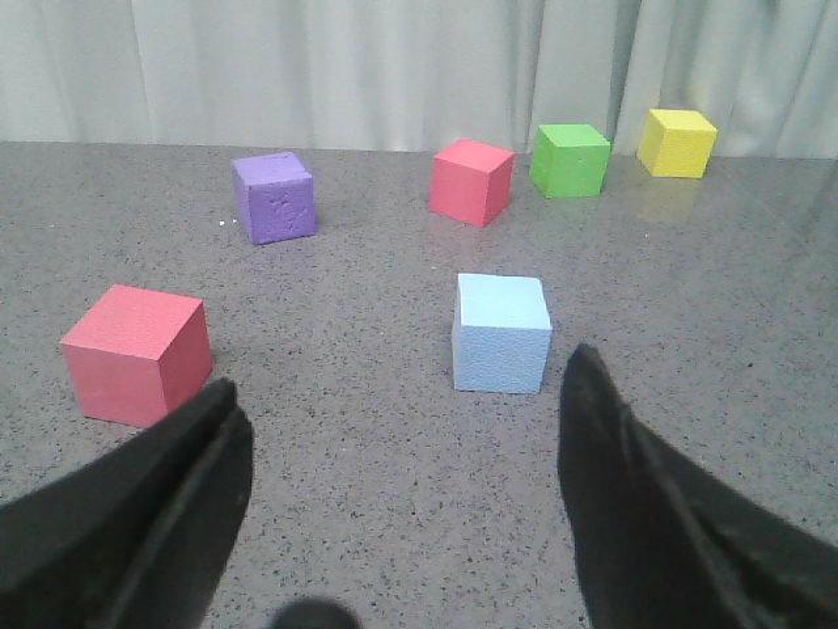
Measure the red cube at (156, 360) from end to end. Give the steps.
Real size ≈ 9.2 cm
Endpoints: (62, 344), (209, 369)
Apparent size = √((209 - 62)² + (369 - 344)²) = 149 px
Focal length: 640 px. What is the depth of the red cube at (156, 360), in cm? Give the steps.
Depth = focal length · real size / apparent size = 640 · 9.2 / 149 = 39.5 cm
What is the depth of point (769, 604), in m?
0.064
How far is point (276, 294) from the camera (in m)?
0.526
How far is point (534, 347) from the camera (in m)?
0.424
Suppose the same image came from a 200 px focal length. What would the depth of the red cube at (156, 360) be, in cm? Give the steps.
Depth = focal length · real size / apparent size = 200 · 9.2 / 149 = 12.3 cm
